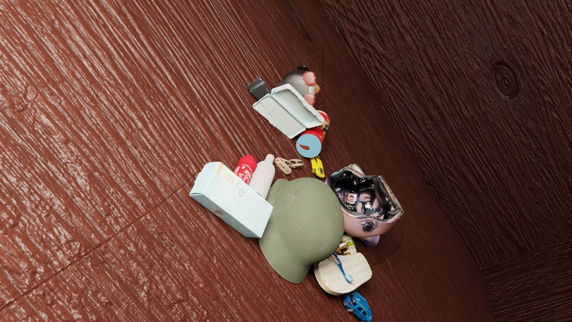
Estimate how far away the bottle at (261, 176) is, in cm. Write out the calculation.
Edges: (272, 154), (256, 192)
Physical size across the line of sight ≈ 9.9 cm
Apparent size = sqrt((272 - 256)^2 + (192 - 154)^2) = 41 px
Focal length ≈ 410 px
Depth = focal length * physical size / apparent size = 410 * 9.9 / 41 = 99.0 cm
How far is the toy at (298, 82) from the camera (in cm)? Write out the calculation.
Edges: (287, 73), (319, 92)
Physical size across the line of sight ≈ 13.0 cm
Apparent size = sqrt((319 - 287)^2 + (92 - 73)^2) = 37 px
Depth = focal length * physical size / apparent size = 410 * 13.0 / 37 = 144.1 cm
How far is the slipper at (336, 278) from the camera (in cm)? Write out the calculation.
Edges: (319, 285), (367, 261)
Physical size across the line of sight ≈ 14.5 cm
Apparent size = sqrt((367 - 319)^2 + (285 - 261)^2) = 54 px
Depth = focal length * physical size / apparent size = 410 * 14.5 / 54 = 110.1 cm
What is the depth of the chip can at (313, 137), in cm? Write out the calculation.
Edges: (327, 115), (302, 156)
Physical size across the line of sight ≈ 16.3 cm
Apparent size = sqrt((327 - 302)^2 + (156 - 115)^2) = 48 px
Depth = focal length * physical size / apparent size = 410 * 16.3 / 48 = 139.2 cm
